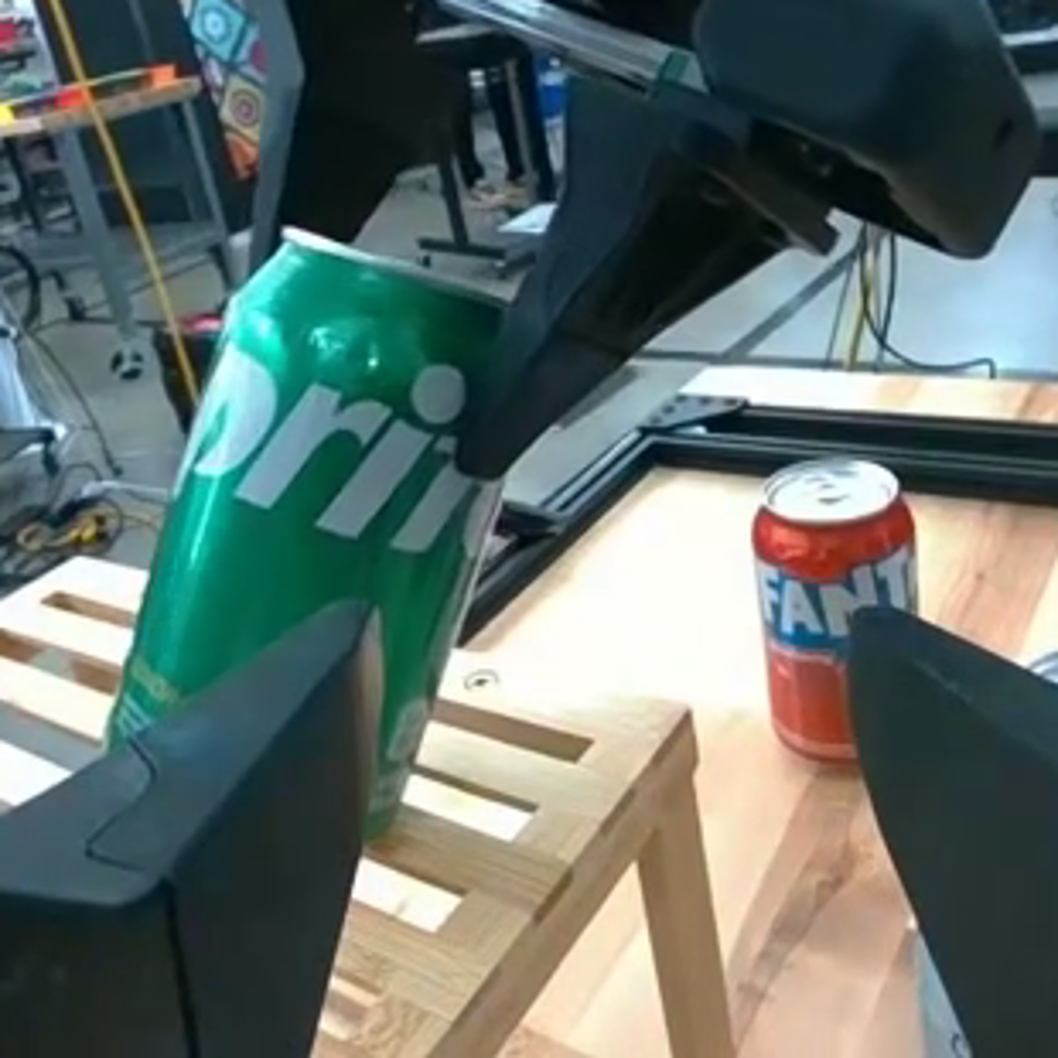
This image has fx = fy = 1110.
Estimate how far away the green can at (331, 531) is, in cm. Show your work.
Real size ~ 6.0 cm
Endpoints: (175, 485), (473, 574)
Apparent size = sqrt((473 - 175)**2 + (574 - 485)**2) = 311 px
Depth = focal length * real size / apparent size = 1110 * 6.0 / 311 = 21.4 cm
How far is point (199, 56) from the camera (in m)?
5.364
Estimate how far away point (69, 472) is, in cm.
331.2
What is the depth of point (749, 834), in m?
0.451
